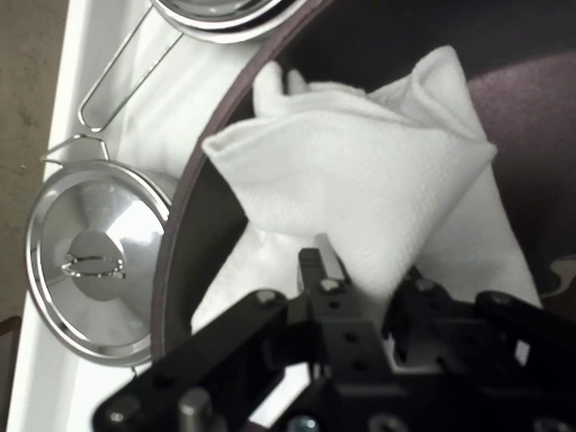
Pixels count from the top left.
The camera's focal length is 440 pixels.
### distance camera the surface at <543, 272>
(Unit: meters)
About 0.175 meters.

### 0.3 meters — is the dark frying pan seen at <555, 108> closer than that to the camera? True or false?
True.

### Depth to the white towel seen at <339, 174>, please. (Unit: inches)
About 5.7 inches.

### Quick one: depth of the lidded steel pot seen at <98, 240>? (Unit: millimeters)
About 211 millimeters.

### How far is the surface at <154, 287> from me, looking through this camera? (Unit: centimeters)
About 17.9 centimeters.

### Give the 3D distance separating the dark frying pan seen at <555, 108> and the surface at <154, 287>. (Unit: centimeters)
About 16.9 centimeters.

